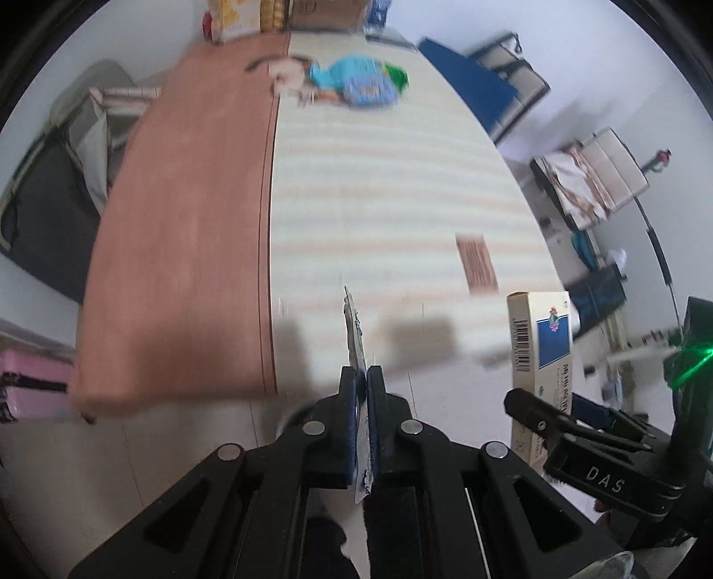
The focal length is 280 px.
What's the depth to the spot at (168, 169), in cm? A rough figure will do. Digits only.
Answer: 32
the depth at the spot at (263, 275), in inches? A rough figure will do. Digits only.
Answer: 11
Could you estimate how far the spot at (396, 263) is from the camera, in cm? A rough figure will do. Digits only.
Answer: 32
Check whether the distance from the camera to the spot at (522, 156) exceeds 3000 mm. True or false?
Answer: False
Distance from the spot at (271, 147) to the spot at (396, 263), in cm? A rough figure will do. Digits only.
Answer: 26
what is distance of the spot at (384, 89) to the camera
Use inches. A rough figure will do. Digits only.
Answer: 16
